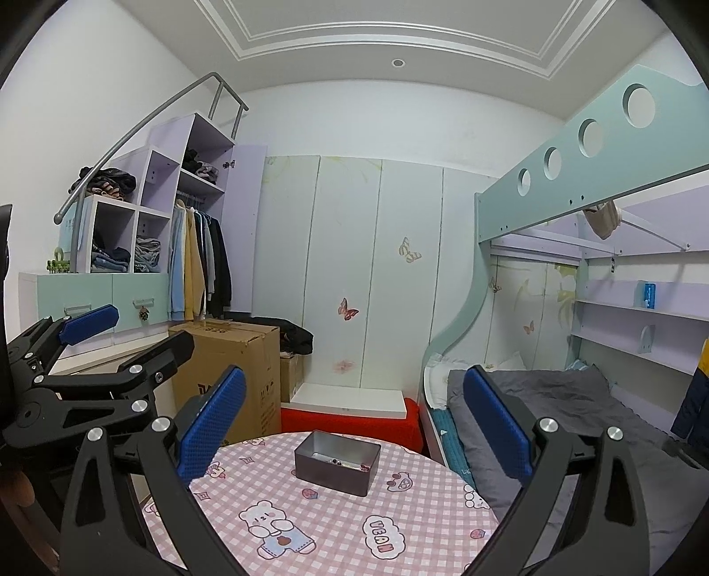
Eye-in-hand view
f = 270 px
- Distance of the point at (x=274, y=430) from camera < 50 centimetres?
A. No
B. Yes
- A. No
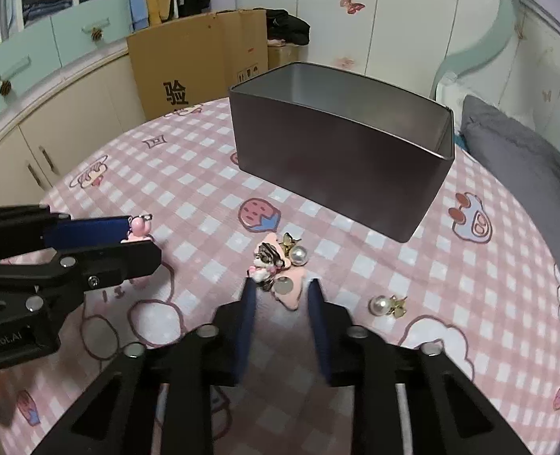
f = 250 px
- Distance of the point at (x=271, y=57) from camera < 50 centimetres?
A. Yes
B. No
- B. No
